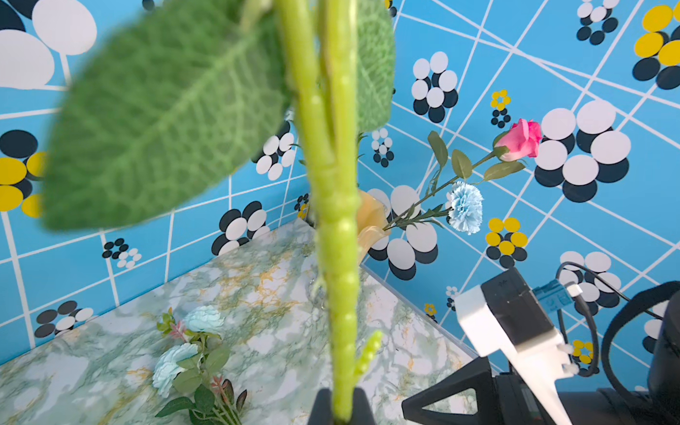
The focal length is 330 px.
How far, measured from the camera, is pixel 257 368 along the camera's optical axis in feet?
1.854

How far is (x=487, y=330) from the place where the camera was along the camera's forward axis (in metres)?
0.185

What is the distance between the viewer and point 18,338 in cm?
47.6

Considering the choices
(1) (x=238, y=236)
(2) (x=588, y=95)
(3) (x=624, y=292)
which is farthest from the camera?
(1) (x=238, y=236)

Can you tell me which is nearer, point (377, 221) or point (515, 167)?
point (515, 167)

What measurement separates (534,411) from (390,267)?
660 millimetres

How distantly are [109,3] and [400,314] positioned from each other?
0.707m

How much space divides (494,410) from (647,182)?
1.534 feet

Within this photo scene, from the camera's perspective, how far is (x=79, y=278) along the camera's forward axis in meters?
0.510

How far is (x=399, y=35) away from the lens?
2.218 ft

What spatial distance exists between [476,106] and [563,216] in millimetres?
240

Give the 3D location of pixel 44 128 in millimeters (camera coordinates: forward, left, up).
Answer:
(371, 341, 90)

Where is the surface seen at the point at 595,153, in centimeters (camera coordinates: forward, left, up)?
(52.3, -40.2, 8.7)

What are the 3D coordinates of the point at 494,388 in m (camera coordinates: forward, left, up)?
(0.234, -0.111, -0.120)

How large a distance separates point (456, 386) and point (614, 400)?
0.093m

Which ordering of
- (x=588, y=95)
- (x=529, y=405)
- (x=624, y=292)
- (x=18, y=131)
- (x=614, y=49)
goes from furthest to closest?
(x=624, y=292) → (x=588, y=95) → (x=614, y=49) → (x=18, y=131) → (x=529, y=405)

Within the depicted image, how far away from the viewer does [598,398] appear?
0.204 metres

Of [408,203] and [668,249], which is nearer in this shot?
[668,249]

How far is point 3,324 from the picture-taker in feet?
1.482

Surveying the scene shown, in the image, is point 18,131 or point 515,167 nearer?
point 18,131

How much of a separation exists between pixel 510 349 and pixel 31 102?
1.656 feet

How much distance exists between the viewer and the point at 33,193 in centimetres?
40.3

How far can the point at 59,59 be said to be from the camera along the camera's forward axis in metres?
0.356
